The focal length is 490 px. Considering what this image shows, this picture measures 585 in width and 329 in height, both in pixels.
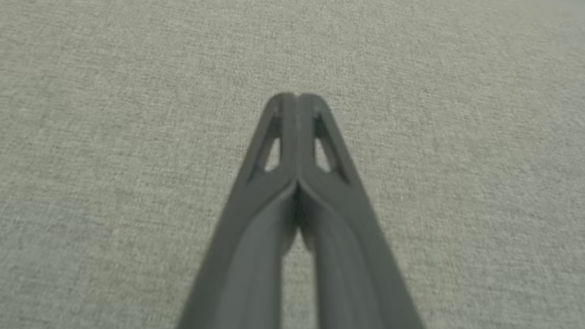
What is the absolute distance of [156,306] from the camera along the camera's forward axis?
0.162 metres

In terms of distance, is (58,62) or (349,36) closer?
(58,62)

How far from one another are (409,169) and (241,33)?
0.116 meters

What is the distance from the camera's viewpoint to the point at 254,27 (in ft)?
0.866

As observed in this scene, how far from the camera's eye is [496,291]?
187 mm

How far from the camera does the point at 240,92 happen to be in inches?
8.84

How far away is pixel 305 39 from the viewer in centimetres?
26.4

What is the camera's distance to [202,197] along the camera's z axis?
0.608 ft

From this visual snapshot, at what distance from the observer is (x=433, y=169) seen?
0.709 ft

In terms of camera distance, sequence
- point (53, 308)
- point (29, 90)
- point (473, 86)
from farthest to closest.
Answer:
1. point (473, 86)
2. point (29, 90)
3. point (53, 308)

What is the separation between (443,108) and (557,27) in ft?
0.573

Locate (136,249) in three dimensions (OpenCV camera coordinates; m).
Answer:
(-0.051, 0.027, 0.170)

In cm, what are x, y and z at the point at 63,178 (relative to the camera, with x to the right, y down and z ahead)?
(-8.2, 0.5, 18.1)

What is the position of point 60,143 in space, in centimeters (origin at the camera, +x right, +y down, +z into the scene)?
(-8.8, -0.9, 19.0)

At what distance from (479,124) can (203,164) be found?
0.454 feet

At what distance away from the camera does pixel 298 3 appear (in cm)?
29.1

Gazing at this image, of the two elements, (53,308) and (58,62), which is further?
(58,62)

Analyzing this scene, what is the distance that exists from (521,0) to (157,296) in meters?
0.354

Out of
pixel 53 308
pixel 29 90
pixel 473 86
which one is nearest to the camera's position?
pixel 53 308

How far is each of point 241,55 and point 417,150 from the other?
9.8 centimetres

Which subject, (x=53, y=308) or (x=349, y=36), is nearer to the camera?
(x=53, y=308)

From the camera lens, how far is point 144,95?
213 millimetres
